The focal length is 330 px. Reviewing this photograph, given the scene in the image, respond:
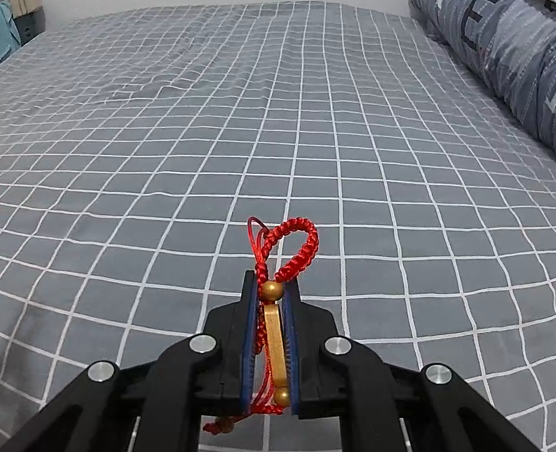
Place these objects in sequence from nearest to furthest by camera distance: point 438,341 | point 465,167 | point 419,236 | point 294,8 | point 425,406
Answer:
1. point 425,406
2. point 438,341
3. point 419,236
4. point 465,167
5. point 294,8

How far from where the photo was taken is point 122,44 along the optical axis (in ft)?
2.372

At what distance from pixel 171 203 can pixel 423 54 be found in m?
0.743

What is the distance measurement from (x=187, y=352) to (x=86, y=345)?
0.170 m

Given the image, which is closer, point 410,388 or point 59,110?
point 410,388

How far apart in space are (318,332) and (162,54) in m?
0.792

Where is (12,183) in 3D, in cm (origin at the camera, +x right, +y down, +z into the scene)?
(-34.4, -4.7, 31.7)

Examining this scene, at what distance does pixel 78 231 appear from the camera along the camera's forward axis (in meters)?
0.265

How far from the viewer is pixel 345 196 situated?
0.315 meters

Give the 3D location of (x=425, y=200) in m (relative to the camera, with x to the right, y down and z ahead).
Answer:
(0.151, -0.024, 0.310)

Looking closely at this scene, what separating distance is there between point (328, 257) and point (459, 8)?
0.743 m

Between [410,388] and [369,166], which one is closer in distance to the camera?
[410,388]

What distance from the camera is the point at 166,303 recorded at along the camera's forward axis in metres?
0.220

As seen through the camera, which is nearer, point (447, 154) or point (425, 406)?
point (425, 406)

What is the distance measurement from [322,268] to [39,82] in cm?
81.7

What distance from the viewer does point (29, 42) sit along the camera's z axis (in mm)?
809

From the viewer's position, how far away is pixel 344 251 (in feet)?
0.858

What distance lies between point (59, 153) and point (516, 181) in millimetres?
616

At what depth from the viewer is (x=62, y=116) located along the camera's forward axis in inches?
18.24

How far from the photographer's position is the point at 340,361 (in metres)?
0.071

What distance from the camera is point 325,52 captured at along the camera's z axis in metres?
0.675

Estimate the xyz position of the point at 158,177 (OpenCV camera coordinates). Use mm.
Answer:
(-129, -51, 332)

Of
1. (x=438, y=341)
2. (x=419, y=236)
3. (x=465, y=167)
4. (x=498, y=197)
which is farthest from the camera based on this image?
(x=465, y=167)
